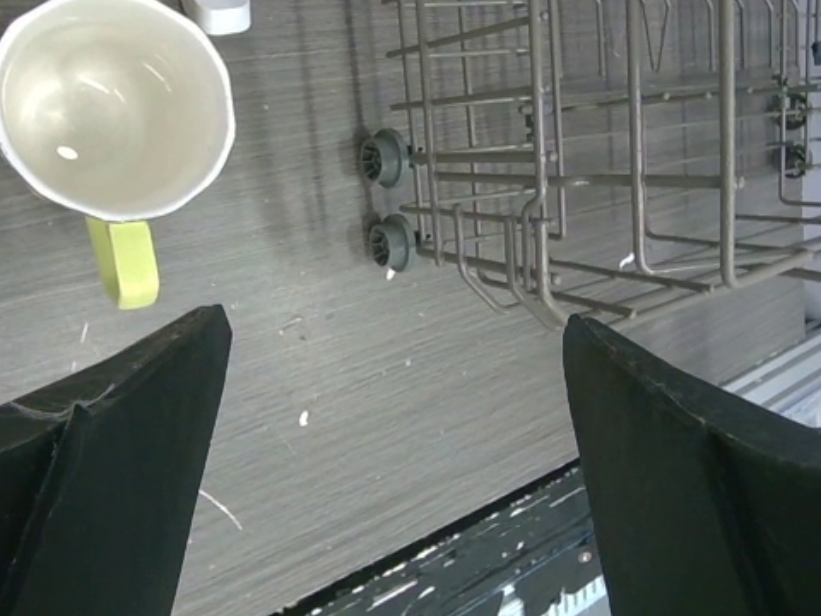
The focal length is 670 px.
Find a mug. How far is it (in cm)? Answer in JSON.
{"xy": [108, 93], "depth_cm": 32.0}
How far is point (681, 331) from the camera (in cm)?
60.7
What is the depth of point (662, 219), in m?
0.577
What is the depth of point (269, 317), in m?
0.391
